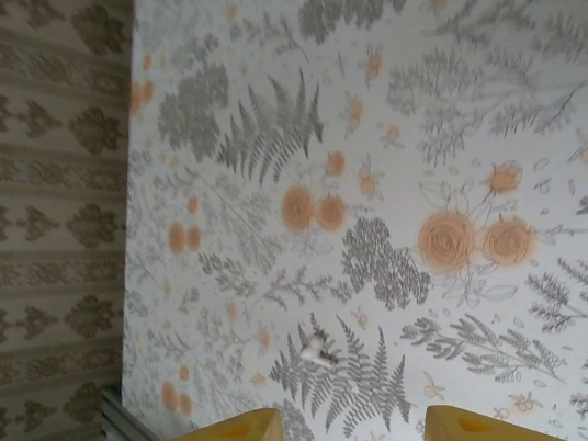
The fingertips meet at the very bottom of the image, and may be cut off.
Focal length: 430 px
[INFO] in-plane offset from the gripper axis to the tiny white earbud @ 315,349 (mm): left: 27, then down: 142
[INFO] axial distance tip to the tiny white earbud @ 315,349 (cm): 22
